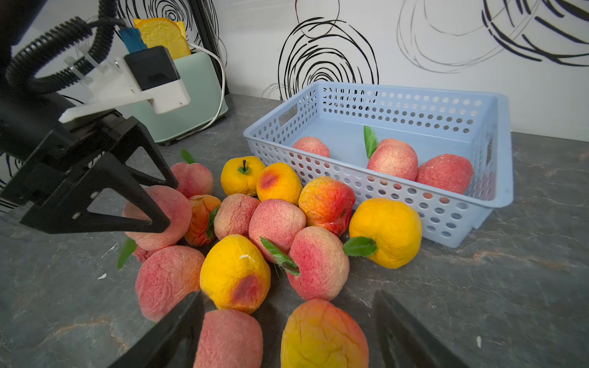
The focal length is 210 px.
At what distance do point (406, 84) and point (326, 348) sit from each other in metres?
0.53

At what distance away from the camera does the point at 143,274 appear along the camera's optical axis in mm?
198

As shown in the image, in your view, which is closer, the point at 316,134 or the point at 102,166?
the point at 102,166

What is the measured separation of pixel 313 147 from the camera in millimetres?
330

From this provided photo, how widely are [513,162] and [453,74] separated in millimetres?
206

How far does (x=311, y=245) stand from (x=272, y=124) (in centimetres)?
26.2

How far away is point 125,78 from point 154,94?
2.2cm

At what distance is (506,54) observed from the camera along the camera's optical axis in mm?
370

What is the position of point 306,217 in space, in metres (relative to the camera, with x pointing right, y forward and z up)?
(0.023, 0.257, -0.040)

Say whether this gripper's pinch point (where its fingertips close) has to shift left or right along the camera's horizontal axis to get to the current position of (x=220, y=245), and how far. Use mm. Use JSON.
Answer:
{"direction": "left", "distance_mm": 69}

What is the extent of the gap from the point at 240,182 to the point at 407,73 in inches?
17.59

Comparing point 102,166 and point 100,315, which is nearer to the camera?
point 102,166

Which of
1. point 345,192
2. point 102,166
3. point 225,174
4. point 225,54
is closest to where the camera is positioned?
point 102,166

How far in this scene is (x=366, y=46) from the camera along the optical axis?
0.49 metres

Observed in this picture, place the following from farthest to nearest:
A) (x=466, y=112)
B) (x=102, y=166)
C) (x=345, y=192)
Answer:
(x=466, y=112) > (x=345, y=192) > (x=102, y=166)

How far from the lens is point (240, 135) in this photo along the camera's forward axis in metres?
0.53

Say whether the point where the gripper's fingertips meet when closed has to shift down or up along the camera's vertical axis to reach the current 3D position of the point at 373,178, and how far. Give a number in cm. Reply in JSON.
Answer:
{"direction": "up", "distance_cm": 5.5}

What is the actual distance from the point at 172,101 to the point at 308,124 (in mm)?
353

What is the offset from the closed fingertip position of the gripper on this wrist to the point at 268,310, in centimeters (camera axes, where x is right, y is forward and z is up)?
(-2.2, 13.0, -8.0)

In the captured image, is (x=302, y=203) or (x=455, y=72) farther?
(x=455, y=72)

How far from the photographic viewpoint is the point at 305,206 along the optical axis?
0.25 m

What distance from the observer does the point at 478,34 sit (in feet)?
1.24

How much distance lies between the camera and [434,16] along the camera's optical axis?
39.8 cm

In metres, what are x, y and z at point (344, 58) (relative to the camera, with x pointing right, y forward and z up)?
(0.147, 0.532, 0.300)

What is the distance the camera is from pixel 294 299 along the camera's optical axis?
230 mm

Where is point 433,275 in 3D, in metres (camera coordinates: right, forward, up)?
(0.159, 0.225, -0.095)

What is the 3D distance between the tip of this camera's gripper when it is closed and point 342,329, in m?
0.08
